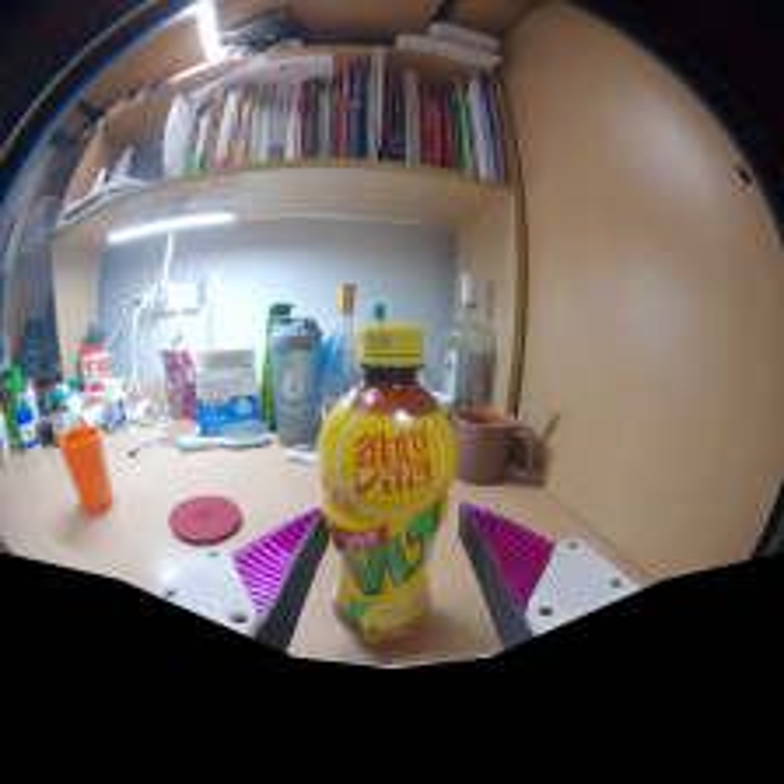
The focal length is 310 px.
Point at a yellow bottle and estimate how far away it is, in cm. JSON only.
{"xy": [386, 491], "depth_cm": 11.1}
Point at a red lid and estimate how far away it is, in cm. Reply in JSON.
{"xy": [208, 519], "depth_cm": 26.5}
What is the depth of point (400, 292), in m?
0.799
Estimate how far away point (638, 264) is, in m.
0.229
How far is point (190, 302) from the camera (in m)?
0.680
